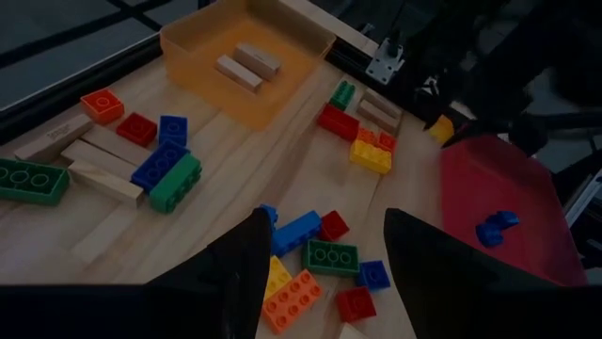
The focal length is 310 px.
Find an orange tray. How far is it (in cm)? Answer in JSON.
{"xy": [261, 23], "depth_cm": 59.8}
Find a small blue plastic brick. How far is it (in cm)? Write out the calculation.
Position in the image: (170, 152)
Edge pixels: (139, 185), (178, 145)
Apparent size = sqrt((178 - 139)**2 + (185 - 145)**2) = 56 px
Physical size ~ 6.5 cm
Distance from the camera = focal length * physical size / apparent size = 310 * 6.5 / 56 = 36.0 cm
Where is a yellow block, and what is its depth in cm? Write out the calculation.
Position in the image: (367, 154)
Edge pixels: (351, 149), (390, 165)
Apparent size = sqrt((390 - 351)**2 + (165 - 149)**2) = 42 px
Physical size ~ 6.7 cm
Distance from the camera = focal length * physical size / apparent size = 310 * 6.7 / 42 = 49.5 cm
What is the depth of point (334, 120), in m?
0.490
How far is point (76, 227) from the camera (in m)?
0.296
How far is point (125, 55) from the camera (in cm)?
42.0
